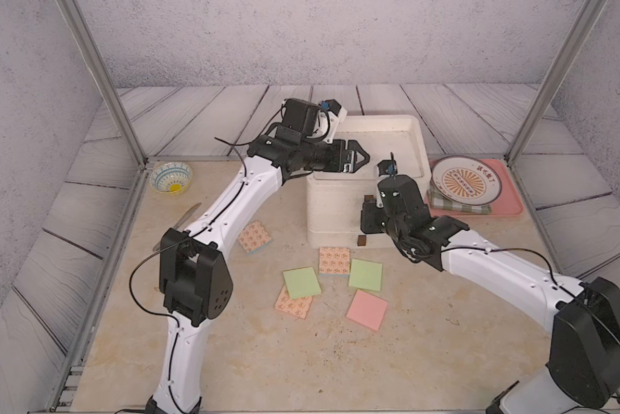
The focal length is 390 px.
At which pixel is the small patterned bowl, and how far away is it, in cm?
(171, 178), 117.4 cm
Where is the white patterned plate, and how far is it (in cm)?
(471, 180), 116.1 cm
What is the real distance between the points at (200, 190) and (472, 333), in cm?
80.5
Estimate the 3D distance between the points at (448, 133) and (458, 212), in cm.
26.7
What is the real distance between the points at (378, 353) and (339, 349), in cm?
8.4
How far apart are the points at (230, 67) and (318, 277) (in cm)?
59.2
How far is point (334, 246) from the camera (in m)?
1.01
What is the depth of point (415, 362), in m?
0.84
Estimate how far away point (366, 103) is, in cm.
113.4
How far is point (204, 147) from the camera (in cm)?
126.0
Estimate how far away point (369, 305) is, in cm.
92.4
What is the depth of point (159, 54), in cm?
101.5
